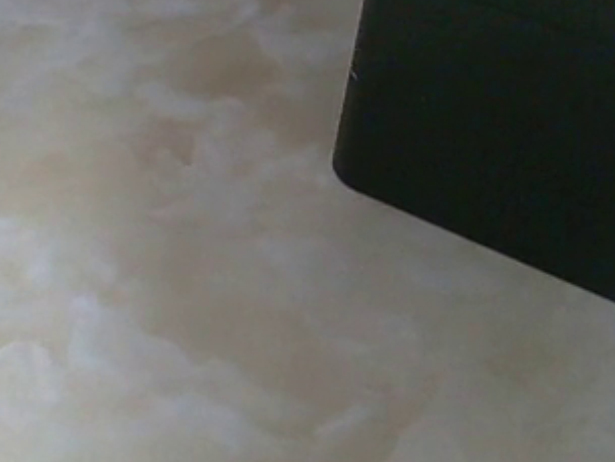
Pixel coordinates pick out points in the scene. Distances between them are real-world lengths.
Question: Can you estimate how far pixel (426,335) is from pixel (382,277)? Roughly is fine. Tell me briefly.
Answer: Estimated: 2 centimetres.

Question: how far is it pixel (394,438) to pixel (376,358)
Roughly is fine. Tell me briefly.
Answer: 2 centimetres or so.

Question: Distance of pixel (95,341) from the lens? Roughly is fine. Tell me briefly.
Answer: About 19 centimetres.

Question: Depth estimate for pixel (394,438), please. Roughly is fine. Tell me briefly.
Answer: Roughly 18 centimetres from the viewpoint.

Question: Less than 8 centimetres between the lens and pixel (448,33)?
Answer: Nope

Question: Say the depth of pixel (382,277). Roughly is fine. Answer in a sentence.
Answer: It's 22 centimetres away.

Question: Compute the depth of pixel (440,406) in camera coordinates. Roughly is fine. Tell me briefly.
Answer: Looks like 19 centimetres.

Question: From the camera, how far is pixel (376,358)? Roughly is fine. Tell me briefly.
Answer: Around 20 centimetres.

